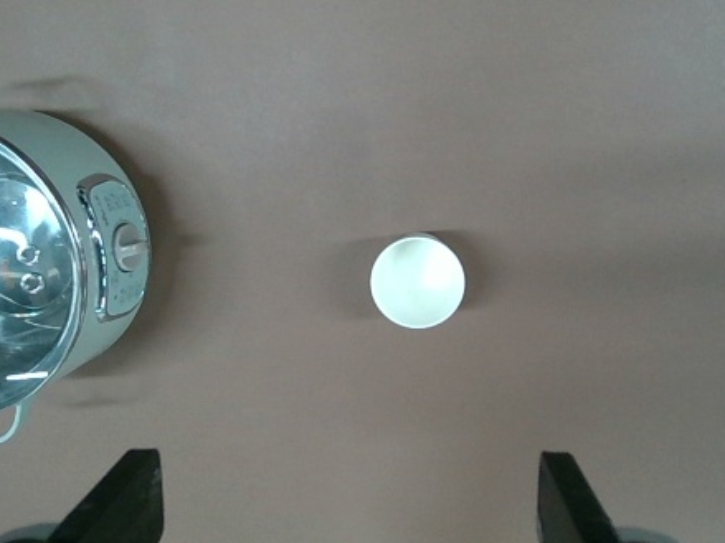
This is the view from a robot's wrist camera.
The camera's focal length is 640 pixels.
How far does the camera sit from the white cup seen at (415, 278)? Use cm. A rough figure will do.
~56 centimetres.
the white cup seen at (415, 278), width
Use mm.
~79 millimetres.
